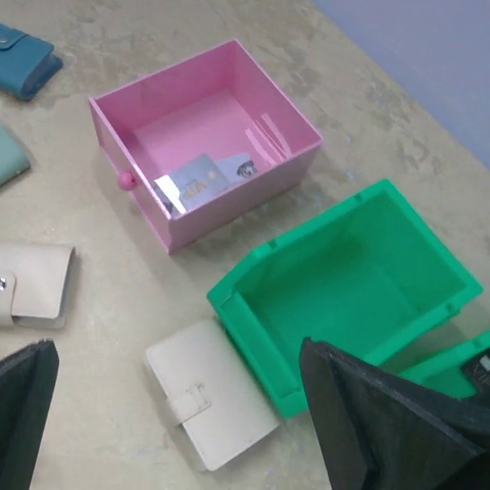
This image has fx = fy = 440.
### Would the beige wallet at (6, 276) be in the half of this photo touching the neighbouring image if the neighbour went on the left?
yes

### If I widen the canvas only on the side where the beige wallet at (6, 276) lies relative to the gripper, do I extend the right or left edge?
left

